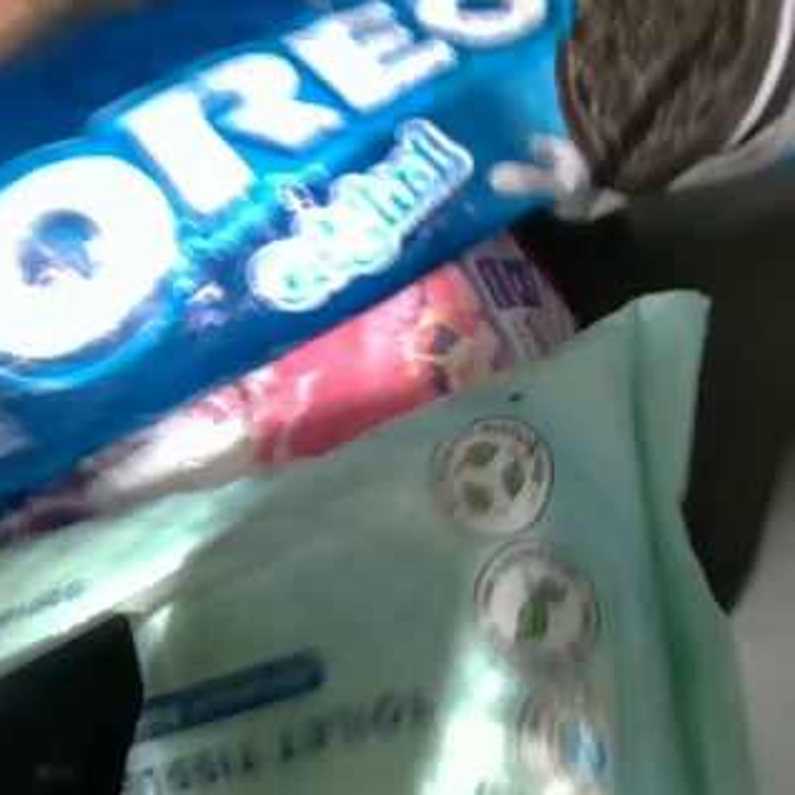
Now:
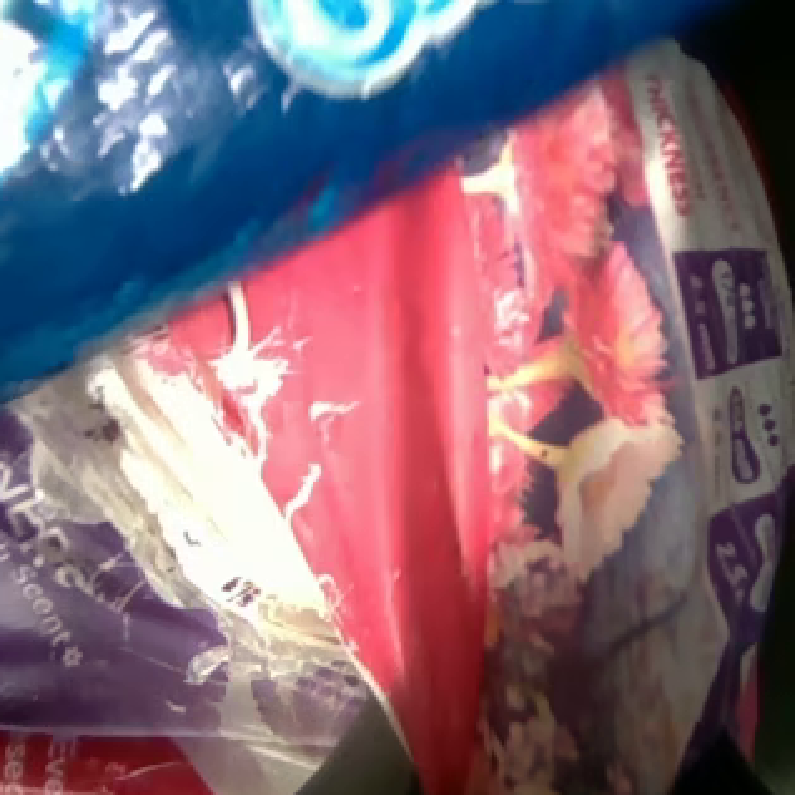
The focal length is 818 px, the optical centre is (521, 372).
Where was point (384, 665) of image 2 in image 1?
moved
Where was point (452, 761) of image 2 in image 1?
on the gripper
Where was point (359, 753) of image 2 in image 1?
on the gripper
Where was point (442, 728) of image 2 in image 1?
on the gripper
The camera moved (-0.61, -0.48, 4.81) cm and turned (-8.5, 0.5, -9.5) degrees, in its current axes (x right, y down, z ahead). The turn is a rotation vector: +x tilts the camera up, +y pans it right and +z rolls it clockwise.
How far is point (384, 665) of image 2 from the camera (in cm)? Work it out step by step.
In image 1: it moved, so can't triangulate
Depth: about 6.4 cm
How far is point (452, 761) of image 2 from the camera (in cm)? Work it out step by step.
In image 1: it moves with the camera, so can't triangulate
Depth: about 6.3 cm
